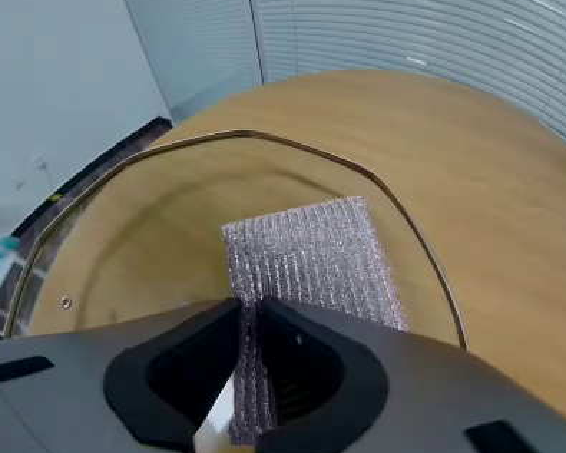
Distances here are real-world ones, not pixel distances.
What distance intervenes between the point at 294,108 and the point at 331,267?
0.296 meters

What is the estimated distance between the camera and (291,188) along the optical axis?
0.228 meters

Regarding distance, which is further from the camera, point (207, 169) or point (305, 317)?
point (207, 169)

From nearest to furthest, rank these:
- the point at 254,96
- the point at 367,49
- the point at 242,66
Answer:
the point at 254,96
the point at 367,49
the point at 242,66

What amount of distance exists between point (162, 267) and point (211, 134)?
21.5cm

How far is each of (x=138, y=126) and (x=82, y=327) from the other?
190.8 cm

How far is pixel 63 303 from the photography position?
15.8cm

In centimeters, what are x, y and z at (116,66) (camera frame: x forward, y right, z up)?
(99.1, -115.4, 110.7)

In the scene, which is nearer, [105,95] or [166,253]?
[166,253]

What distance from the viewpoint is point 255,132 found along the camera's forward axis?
0.948 feet

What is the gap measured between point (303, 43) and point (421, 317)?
0.758 meters

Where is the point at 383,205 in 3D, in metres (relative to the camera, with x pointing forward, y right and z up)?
(0.211, 0.101, 0.019)

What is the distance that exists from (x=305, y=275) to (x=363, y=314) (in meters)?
0.040

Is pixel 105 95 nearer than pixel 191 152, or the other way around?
pixel 191 152

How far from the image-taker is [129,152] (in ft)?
4.765

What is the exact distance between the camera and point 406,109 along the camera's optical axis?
31.2 centimetres

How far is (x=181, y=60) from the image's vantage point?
0.905 metres

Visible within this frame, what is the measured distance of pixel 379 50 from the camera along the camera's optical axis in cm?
45.4

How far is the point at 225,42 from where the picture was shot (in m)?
0.677

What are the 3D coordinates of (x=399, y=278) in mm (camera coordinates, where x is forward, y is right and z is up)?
(172, 96, -44)

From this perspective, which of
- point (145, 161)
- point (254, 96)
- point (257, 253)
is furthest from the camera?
point (254, 96)

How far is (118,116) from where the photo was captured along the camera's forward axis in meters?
1.263

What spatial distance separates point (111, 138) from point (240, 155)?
5.971ft
